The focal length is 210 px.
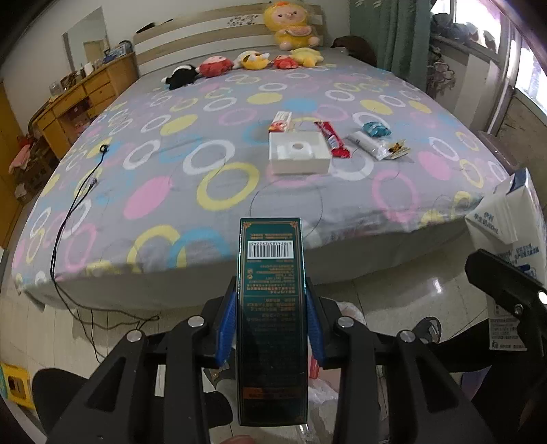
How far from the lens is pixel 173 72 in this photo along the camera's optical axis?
0.778m

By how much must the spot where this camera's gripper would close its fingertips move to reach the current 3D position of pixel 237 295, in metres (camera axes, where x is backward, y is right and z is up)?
(0.030, -0.017, 0.002)

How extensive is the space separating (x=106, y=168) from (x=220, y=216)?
0.418 meters

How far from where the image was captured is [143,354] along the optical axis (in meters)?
0.055

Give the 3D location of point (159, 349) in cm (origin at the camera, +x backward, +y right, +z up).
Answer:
(-6.3, -4.3, -4.6)

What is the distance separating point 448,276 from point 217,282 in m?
0.911

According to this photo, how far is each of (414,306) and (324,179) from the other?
2.082 feet

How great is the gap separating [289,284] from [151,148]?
508mm

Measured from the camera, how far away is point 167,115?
0.556 m

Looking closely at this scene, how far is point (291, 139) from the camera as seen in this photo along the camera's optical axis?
1.152 ft

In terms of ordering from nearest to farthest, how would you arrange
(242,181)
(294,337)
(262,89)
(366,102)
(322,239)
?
(294,337) < (322,239) < (242,181) < (366,102) < (262,89)

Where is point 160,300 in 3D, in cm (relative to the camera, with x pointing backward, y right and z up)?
(-37.9, -23.1, -14.9)

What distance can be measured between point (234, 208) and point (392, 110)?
1.991 ft

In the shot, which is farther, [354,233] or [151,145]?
[151,145]

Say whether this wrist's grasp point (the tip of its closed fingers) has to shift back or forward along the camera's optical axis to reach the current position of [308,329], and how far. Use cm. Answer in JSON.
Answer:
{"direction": "back", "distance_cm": 3.8}

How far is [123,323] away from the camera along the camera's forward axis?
0.611 metres

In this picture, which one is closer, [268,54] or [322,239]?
[322,239]

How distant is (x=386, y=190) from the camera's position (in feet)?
1.009

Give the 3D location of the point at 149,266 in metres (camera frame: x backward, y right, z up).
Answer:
(-0.275, -0.183, -0.056)

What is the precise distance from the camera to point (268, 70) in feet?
2.617

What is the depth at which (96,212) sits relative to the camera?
325mm

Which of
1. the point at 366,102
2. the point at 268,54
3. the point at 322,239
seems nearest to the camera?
the point at 322,239

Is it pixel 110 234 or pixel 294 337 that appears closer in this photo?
pixel 294 337

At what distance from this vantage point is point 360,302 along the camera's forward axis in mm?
639

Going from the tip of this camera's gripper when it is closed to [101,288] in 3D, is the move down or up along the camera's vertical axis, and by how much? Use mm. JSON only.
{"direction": "down", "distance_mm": 80}

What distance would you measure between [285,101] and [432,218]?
489 millimetres

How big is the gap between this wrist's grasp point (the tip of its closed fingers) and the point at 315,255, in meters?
0.199
